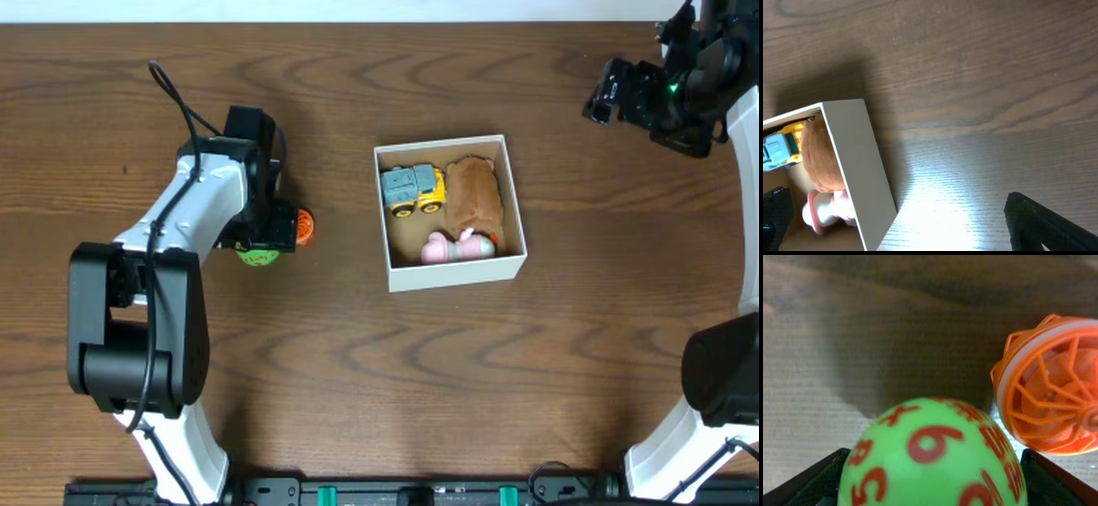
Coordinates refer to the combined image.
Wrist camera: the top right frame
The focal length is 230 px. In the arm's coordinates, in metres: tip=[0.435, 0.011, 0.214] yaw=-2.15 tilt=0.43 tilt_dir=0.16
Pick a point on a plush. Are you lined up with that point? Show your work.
Plush: at (822, 157)
Where the gripper would land: (946, 131)
Gap right in the picture ≈ -0.140 m
Gap up in the picture ≈ -0.026 m
Picture right, in the arm's axes = (cos(yaw), sin(yaw)) = (cos(-2.15), sin(-2.15)) = (-0.547, -0.837)
Picture up, in the arm's axes = (-sin(yaw), cos(yaw)) = (0.837, -0.547)
Move = gap right * picture right + gap up * picture up = -0.140 * (-0.547, -0.837) + (-0.026) * (0.837, -0.547) = (0.055, 0.131) m
Target = tip + move = (0.435, 0.011) + (0.055, 0.131) = (0.490, 0.142) m
Distance to move = sqrt(0.055^2 + 0.131^2) = 0.142 m
Lined up (within 0.02 m)? 0.142 >= 0.02, so no
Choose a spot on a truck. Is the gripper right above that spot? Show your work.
Truck: at (773, 150)
Where the gripper would land: (946, 131)
Gap right in the picture ≈ -0.229 m
Gap up in the picture ≈ -0.029 m
Picture right, in the arm's axes = (cos(yaw), sin(yaw)) = (cos(-2.15), sin(-2.15)) = (-0.547, -0.837)
Picture up, in the arm's axes = (-sin(yaw), cos(yaw)) = (0.837, -0.547)
Move = gap right * picture right + gap up * picture up = -0.229 * (-0.547, -0.837) + (-0.029) * (0.837, -0.547) = (0.101, 0.208) m
Target = tip + move = (0.435, 0.011) + (0.101, 0.208) = (0.536, 0.219) m
Distance to move = sqrt(0.101^2 + 0.208^2) = 0.231 m
Lined up (within 0.02 m)? 0.231 >= 0.02, so no
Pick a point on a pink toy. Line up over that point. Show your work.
Pink toy: at (826, 209)
Where the gripper would land: (946, 131)
Gap right in the picture ≈ -0.163 m
Gap up in the picture ≈ -0.115 m
Picture right, in the arm's axes = (cos(yaw), sin(yaw)) = (cos(-2.15), sin(-2.15)) = (-0.547, -0.837)
Picture up, in the arm's axes = (-sin(yaw), cos(yaw)) = (0.837, -0.547)
Move = gap right * picture right + gap up * picture up = -0.163 * (-0.547, -0.837) + (-0.115) * (0.837, -0.547) = (-0.007, 0.199) m
Target = tip + move = (0.435, 0.011) + (-0.007, 0.199) = (0.428, 0.210) m
Distance to move = sqrt((-0.007)^2 + 0.199^2) = 0.199 m
Lined up already (within 0.02 m)? 0.199 >= 0.02, so no
